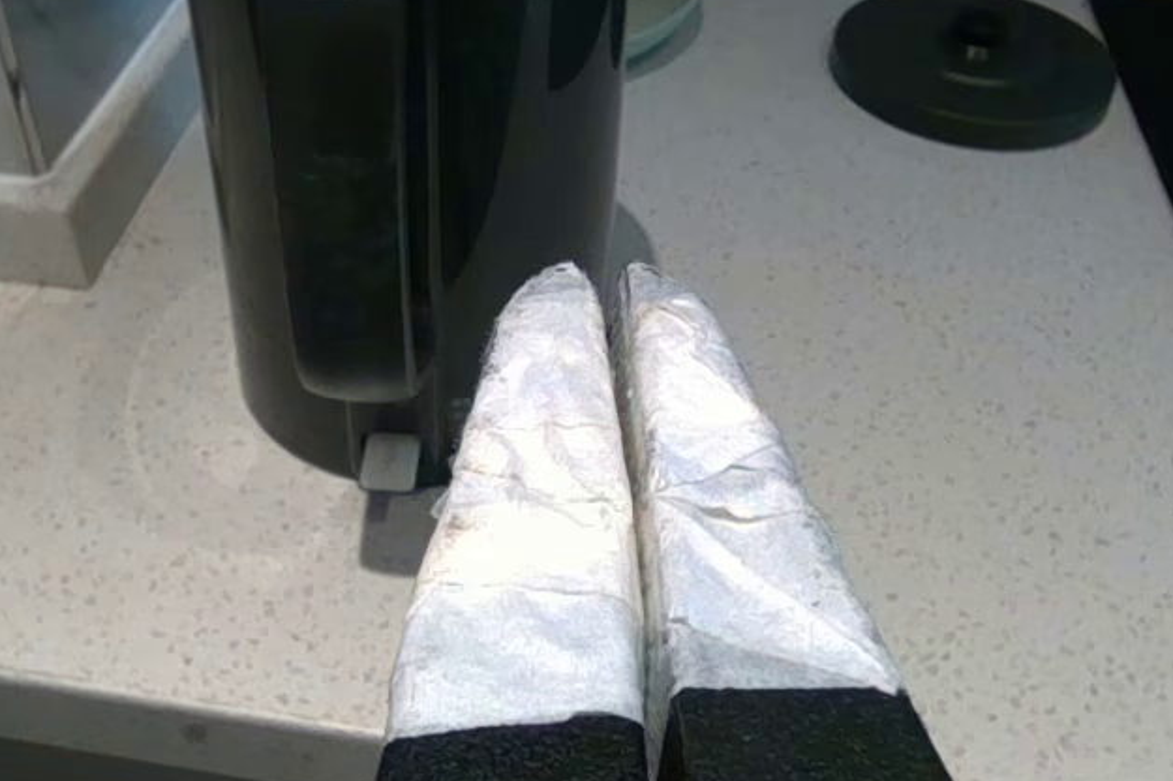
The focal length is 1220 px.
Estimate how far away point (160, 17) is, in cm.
58.4
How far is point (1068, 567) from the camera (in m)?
0.41
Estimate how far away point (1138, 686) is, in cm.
37.5
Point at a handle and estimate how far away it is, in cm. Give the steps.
Pixel: (331, 36)
Endpoints: (265, 109), (408, 109)
Size in pixels = 408 − 265 = 143 px
True size ≈ 3.1 cm
Depth = focal length × true size / size in pixels = 1220 × 3.1 / 143 = 26.4 cm
